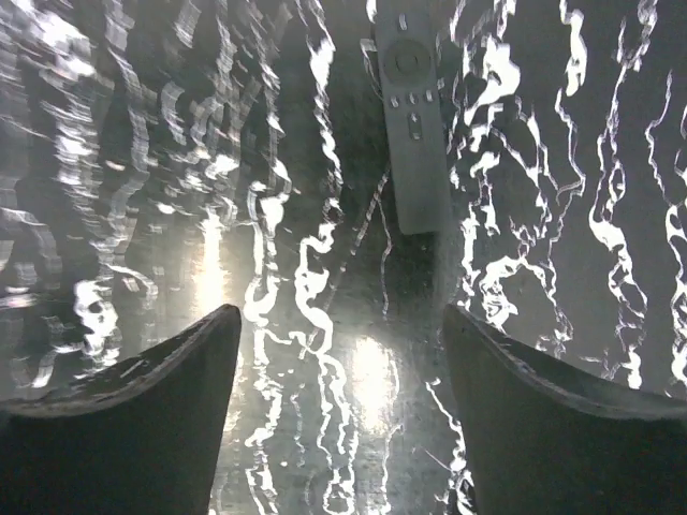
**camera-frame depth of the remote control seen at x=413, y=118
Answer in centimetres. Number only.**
30.1

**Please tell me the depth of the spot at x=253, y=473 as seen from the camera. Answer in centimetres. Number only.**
33.6

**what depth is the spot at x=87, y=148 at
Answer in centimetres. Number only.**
31.1

